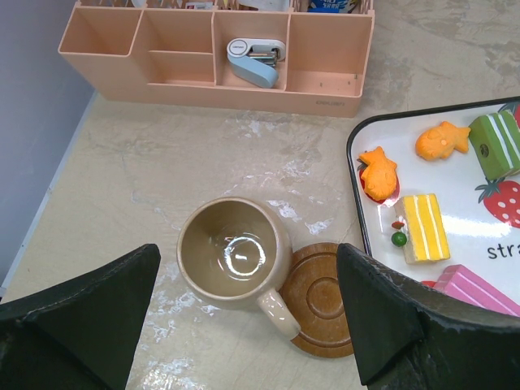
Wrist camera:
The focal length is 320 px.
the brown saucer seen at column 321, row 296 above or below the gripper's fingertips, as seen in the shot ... Below
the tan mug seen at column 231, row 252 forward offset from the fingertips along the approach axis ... 4.0 inches
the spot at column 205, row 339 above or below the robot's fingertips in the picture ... Below
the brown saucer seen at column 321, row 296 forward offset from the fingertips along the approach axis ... 2.3 inches
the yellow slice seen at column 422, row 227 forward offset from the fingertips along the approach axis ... 3.9 inches
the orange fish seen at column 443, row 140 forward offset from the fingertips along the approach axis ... 7.4 inches
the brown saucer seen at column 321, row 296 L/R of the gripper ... Right
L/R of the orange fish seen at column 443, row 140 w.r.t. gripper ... Right
